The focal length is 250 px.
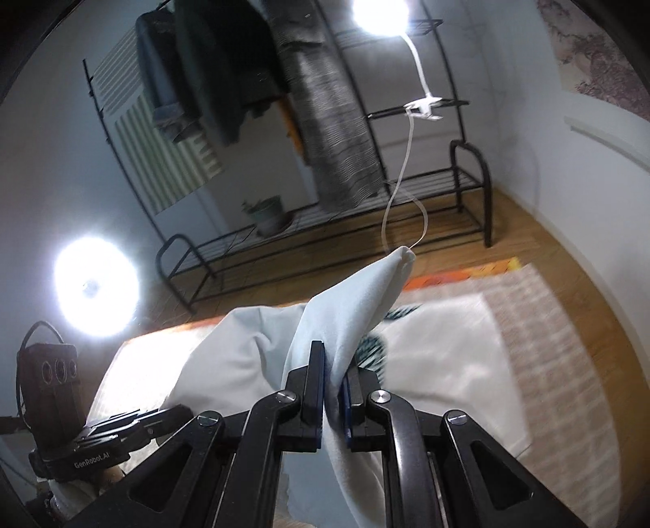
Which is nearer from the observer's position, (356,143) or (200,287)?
(356,143)

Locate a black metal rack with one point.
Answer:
(342,217)

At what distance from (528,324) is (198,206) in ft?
5.452

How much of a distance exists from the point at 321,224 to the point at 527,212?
40.49 inches

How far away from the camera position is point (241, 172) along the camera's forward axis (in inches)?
49.17

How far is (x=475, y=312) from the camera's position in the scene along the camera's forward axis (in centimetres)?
24.1

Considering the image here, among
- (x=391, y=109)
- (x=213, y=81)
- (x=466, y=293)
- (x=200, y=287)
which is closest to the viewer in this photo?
(x=466, y=293)

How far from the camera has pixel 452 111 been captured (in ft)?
3.048

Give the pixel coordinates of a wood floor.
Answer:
(560, 252)

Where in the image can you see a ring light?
(95, 284)

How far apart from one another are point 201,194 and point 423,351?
1.535 meters

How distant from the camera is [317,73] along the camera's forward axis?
485 mm

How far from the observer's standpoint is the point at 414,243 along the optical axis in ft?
3.350

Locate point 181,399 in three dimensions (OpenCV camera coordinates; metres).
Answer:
(-0.103, 0.085, 0.142)

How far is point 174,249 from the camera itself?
1.346m

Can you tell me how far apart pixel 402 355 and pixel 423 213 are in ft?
3.632

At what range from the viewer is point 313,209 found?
1073 millimetres

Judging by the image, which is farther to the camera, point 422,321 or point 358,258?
point 358,258

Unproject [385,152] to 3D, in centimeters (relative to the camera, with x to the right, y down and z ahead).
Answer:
(31.0, -66.7, 115.8)

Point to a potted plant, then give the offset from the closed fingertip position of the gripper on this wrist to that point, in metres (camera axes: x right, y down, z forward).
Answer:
(267, 211), offset (-0.231, -0.308, 0.814)

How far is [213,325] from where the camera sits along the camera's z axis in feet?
1.578
